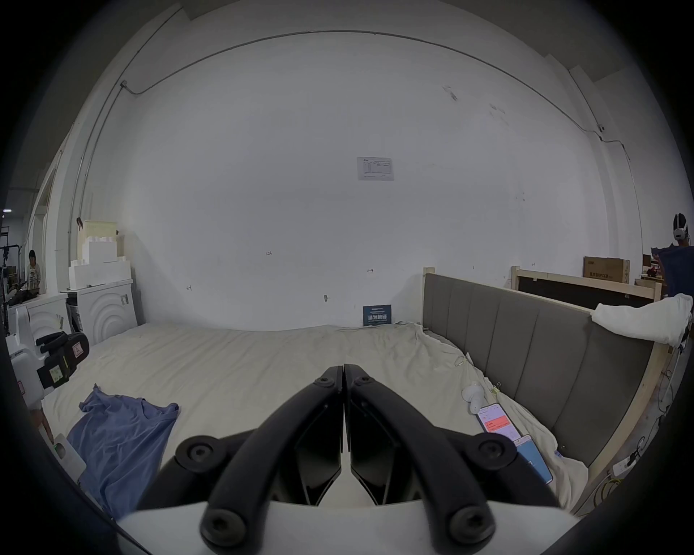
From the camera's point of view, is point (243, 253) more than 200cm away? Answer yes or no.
no
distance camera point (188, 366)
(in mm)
628
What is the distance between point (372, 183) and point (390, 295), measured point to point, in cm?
69.6
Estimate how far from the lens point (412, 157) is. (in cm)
115.2
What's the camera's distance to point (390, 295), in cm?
123.5
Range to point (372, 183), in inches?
45.7
